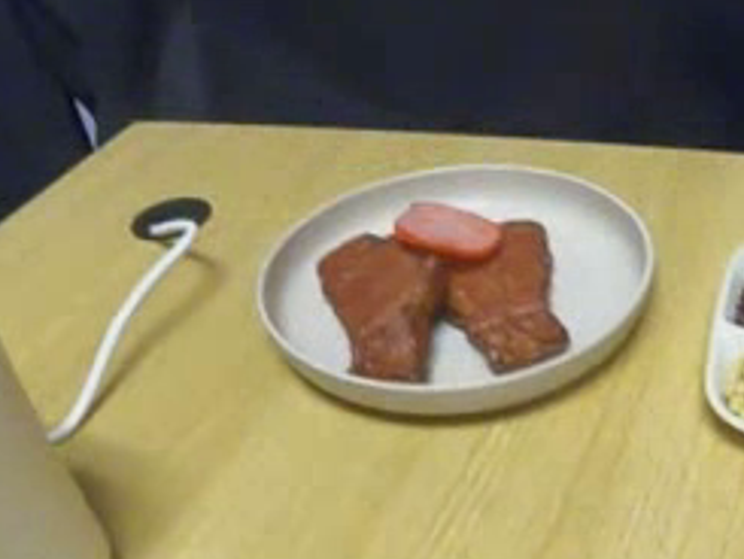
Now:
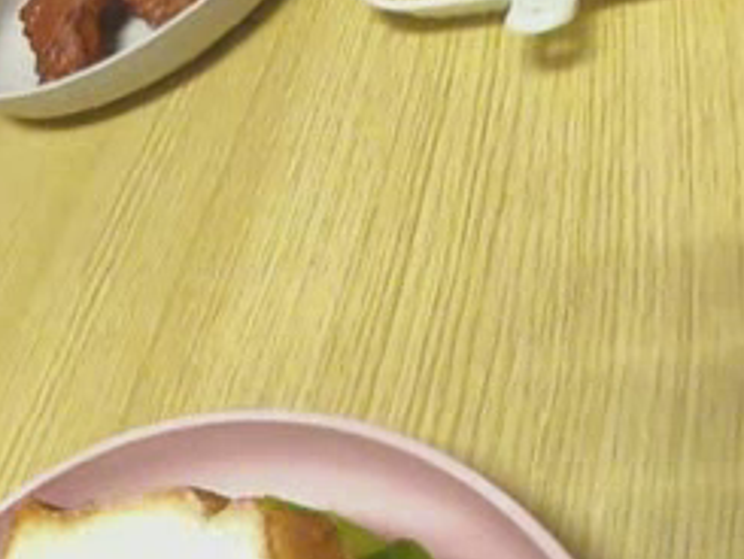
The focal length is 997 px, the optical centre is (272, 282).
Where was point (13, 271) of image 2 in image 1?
[305, 550]
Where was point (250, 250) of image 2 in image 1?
out of view
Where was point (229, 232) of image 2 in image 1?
out of view
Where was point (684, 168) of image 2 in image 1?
out of view
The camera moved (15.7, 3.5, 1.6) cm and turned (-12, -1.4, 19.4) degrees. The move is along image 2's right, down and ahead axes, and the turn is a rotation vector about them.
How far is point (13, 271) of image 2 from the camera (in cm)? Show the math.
Same point in image 1: (305, 550)
Lens distortion: too large to triangulate
Estimated depth ≈ 40.1 cm
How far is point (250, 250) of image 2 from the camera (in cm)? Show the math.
Same point in image 1: out of view, so can't triangulate
Estimated depth ≈ 33.8 cm
